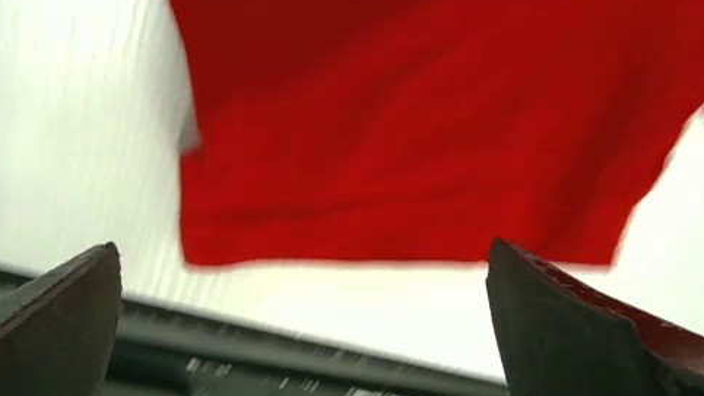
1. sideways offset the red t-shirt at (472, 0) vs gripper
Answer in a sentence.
With respect to the gripper tips, the lateral displacement of the red t-shirt at (472, 0) is 53 millimetres to the right.
